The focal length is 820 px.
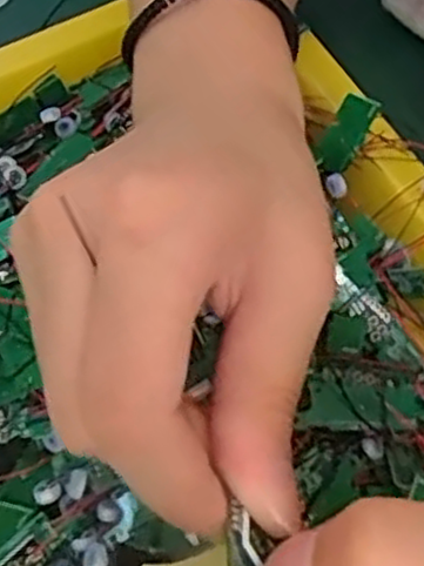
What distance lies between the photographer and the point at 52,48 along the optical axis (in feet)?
1.003

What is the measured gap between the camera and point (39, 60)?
30.4 cm

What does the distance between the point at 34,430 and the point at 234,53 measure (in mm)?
123

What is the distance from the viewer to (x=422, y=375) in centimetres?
27.1

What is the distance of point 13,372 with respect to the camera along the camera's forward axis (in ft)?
0.833

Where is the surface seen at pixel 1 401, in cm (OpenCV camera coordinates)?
(-6.4, 3.5, 25.1)

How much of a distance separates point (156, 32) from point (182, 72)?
0.024 meters

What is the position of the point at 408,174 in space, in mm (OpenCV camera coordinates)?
(66, -38, 283)

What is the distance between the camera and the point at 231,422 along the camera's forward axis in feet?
0.566

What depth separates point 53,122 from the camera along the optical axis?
298 mm

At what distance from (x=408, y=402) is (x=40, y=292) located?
140 mm

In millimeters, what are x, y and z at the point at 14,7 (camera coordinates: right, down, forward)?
(-89, -124, 349)

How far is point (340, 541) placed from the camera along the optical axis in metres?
0.148

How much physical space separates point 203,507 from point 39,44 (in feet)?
0.674

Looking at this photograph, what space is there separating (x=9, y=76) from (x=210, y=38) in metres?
0.107

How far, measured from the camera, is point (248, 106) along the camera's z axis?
0.672 feet

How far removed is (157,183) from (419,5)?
0.217m

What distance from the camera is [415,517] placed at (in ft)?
0.481
